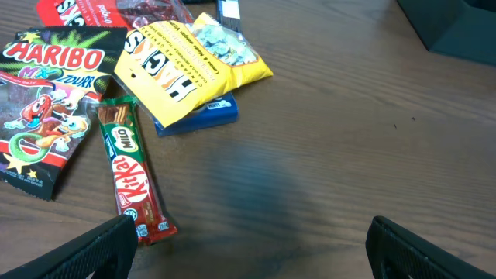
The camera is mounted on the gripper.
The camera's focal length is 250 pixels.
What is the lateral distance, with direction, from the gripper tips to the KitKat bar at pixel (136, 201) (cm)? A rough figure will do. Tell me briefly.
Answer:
Estimate: 8 centimetres left.
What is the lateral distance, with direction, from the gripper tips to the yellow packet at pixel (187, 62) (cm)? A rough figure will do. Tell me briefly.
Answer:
Estimate: 5 centimetres left.
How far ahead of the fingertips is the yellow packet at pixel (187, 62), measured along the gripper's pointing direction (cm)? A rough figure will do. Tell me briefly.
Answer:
Approx. 15 centimetres.
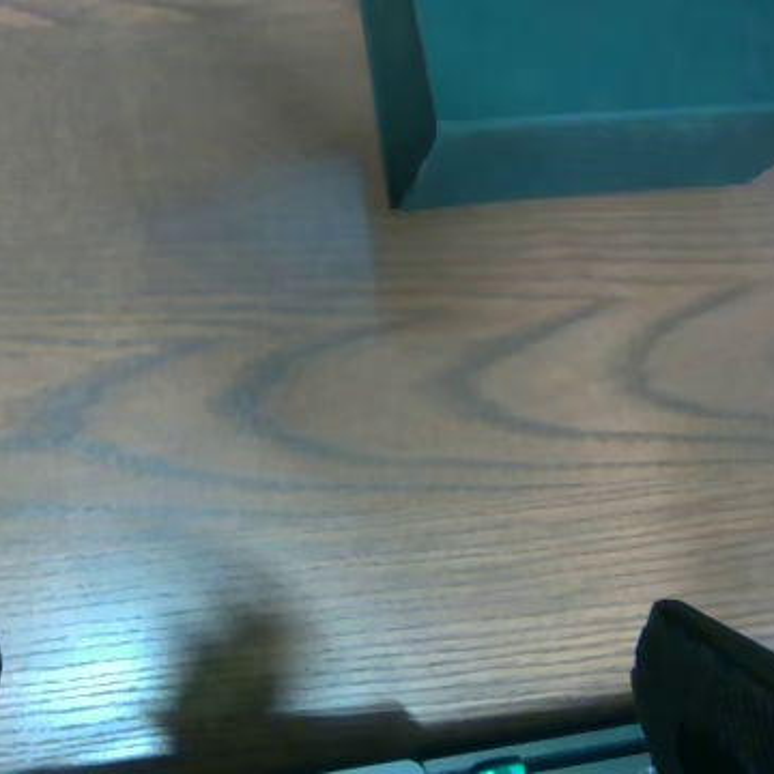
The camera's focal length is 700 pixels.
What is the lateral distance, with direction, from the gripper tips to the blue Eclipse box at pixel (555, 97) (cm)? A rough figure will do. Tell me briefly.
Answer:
Estimate: 10 centimetres right.
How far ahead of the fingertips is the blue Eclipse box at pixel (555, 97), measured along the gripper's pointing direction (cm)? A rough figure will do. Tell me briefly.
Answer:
Approx. 25 centimetres.
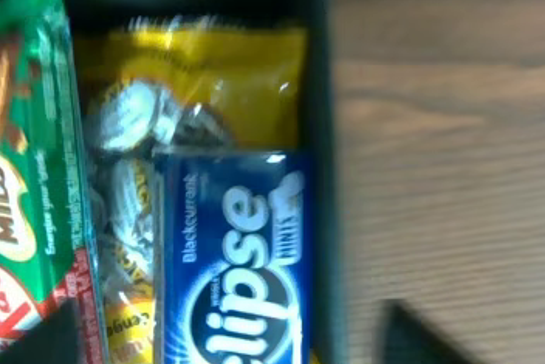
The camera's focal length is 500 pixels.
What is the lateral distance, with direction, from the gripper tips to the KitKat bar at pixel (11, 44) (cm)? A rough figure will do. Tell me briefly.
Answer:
Estimate: 5 centimetres left.
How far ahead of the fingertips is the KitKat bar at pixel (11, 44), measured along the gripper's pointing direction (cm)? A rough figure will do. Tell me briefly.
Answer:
Approx. 5 centimetres.
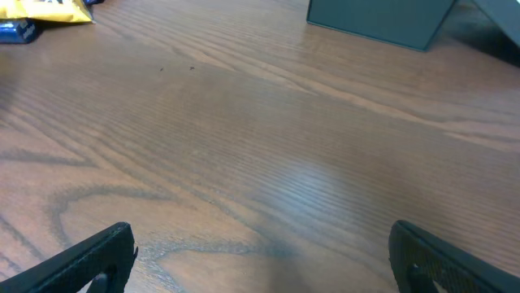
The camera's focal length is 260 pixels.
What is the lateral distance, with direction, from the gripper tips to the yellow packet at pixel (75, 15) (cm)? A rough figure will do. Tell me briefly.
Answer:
Estimate: 26 centimetres left.
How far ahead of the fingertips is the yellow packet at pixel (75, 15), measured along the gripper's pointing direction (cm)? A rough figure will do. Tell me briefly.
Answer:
Approx. 34 centimetres.
